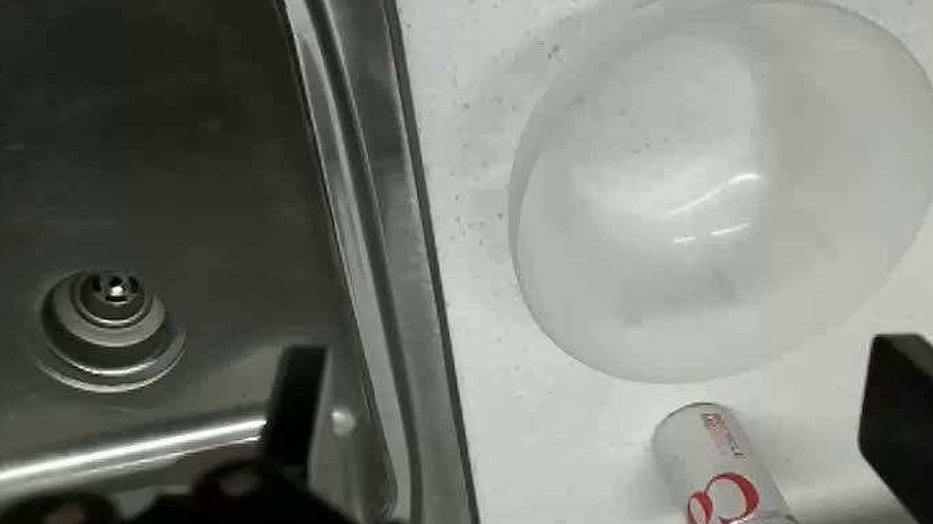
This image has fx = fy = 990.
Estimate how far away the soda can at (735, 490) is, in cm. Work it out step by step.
True span ~ 5.6 cm
Opposite edges: (685, 520), (766, 473)
Span in pixels = sqrt((766 - 685)**2 + (520 - 473)**2) = 94 px
Distance from the camera = focal length * true span / span in pixels = 990 * 5.6 / 94 = 59.0 cm
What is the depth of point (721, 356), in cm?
51.4
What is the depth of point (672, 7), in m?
0.477
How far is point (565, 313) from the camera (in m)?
0.485
